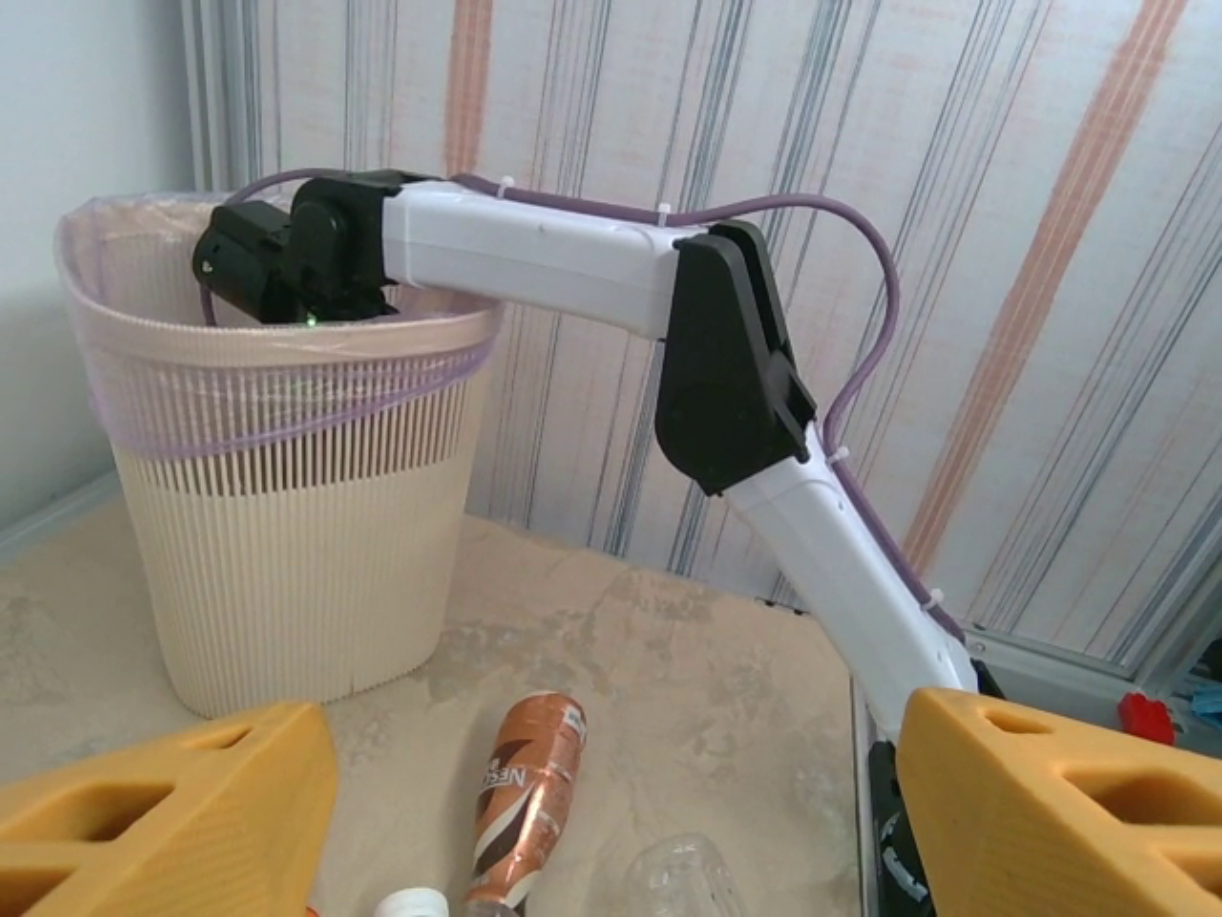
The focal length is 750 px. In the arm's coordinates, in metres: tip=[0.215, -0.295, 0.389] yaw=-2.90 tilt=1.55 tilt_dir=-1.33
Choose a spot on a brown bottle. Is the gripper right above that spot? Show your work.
Brown bottle: at (541, 740)
Spot straight below the gripper: below the image
Offset right in the image ~ 0.005 m
Offset up in the image ~ 0.271 m
Image right, in the arm's axes = (cos(yaw), sin(yaw)) = (cos(-2.90), sin(-2.90)) = (-0.971, -0.239)
Image up, in the arm's axes = (-sin(yaw), cos(yaw)) = (0.239, -0.971)
Move = offset right * image right + offset up * image up = 0.005 * (-0.971, -0.239) + 0.271 * (0.239, -0.971) = (0.060, -0.264) m
Goal = tip + move = (0.215, -0.295) + (0.060, -0.264) = (0.275, -0.559) m
Distance to move = sqrt(0.060**2 + (-0.264)**2) = 0.271 m
Lined up (within 0.02 m)? 0.271 >= 0.02, so no
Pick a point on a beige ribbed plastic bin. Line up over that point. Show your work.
Beige ribbed plastic bin: at (294, 459)
Spot straight below the gripper: below the image
Offset right in the image ~ -0.158 m
Offset up in the image ~ 0.306 m
Image right, in the arm's axes = (cos(yaw), sin(yaw)) = (cos(-2.90), sin(-2.90)) = (-0.971, -0.239)
Image up, in the arm's axes = (-sin(yaw), cos(yaw)) = (0.239, -0.971)
Move = offset right * image right + offset up * image up = -0.158 * (-0.971, -0.239) + 0.306 * (0.239, -0.971) = (0.227, -0.259) m
Goal = tip + move = (0.215, -0.295) + (0.227, -0.259) = (0.442, -0.554) m
Distance to move = sqrt(0.227**2 + (-0.259)**2) = 0.344 m
Lined up before moving (within 0.02 m)? 0.344 >= 0.02, so no
